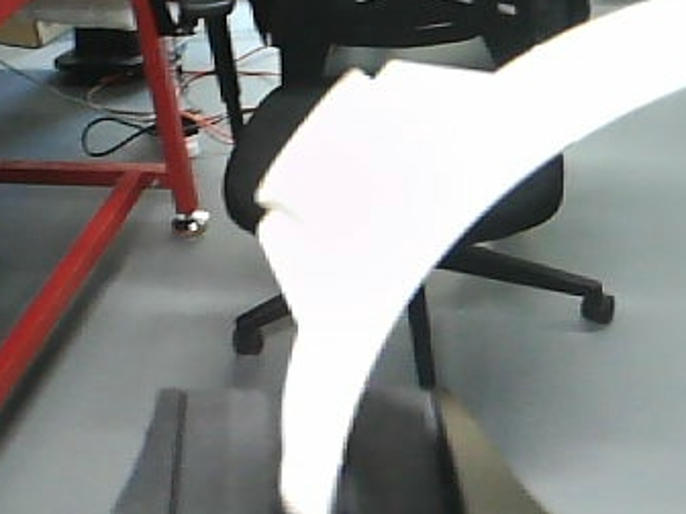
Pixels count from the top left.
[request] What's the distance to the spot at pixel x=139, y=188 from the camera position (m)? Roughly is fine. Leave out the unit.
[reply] 2.0
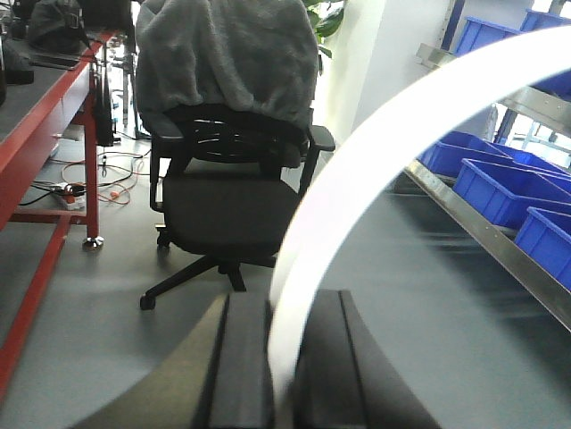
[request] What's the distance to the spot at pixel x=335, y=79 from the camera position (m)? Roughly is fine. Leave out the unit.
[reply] 2.6
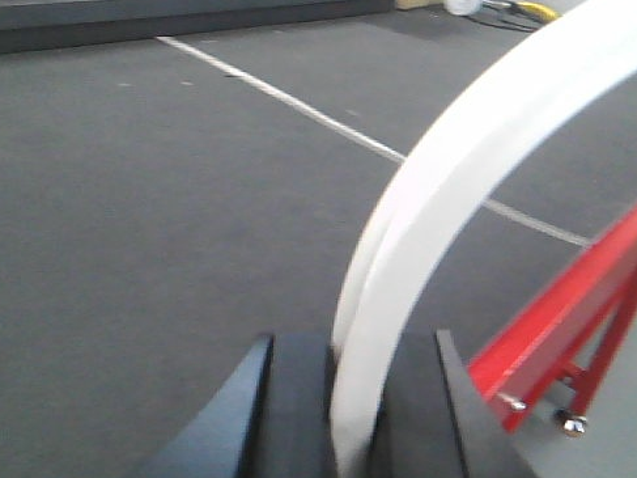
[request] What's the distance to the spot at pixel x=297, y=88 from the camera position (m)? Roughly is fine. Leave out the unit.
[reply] 1.1
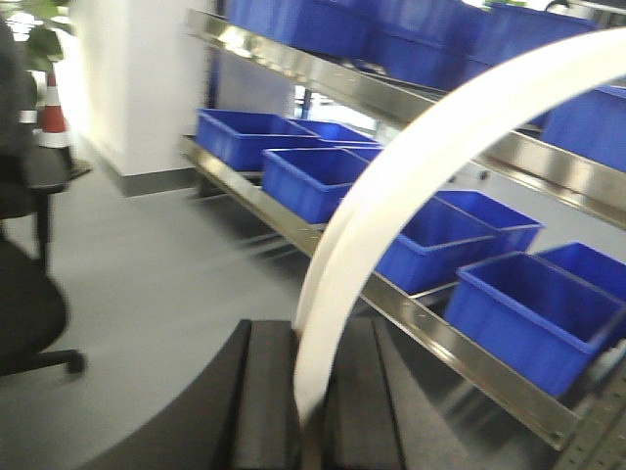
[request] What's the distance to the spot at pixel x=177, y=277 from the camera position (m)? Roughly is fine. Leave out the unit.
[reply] 1.9
